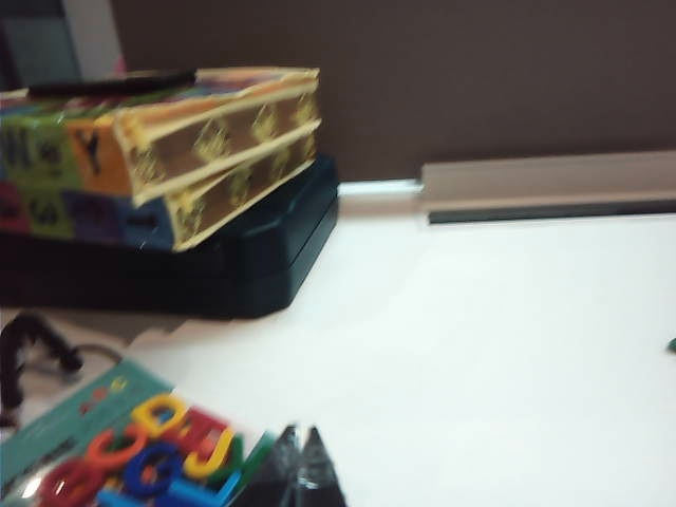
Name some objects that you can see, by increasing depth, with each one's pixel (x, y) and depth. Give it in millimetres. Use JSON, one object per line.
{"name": "colorful plastic letter", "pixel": [75, 482], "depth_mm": 253}
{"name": "colorful plastic letter", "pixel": [196, 468], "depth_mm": 254}
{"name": "colorful plastic letter", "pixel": [166, 457], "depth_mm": 266}
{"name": "colorful plastic letter", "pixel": [99, 454], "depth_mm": 268}
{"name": "colorful plastic letter", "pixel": [146, 412], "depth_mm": 295}
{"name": "colorful alphabet box", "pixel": [142, 148], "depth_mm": 337}
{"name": "black plastic case", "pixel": [257, 264], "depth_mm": 429}

